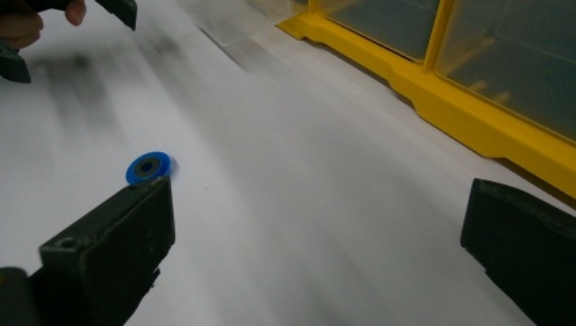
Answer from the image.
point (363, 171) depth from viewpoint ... 178 mm
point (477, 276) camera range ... 134 mm
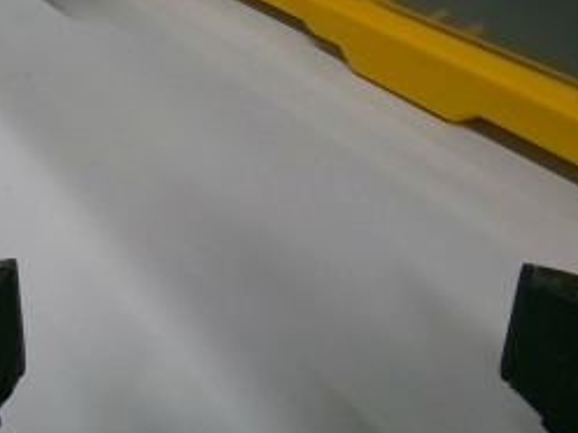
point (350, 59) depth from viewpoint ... 223 mm
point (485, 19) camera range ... 194 mm
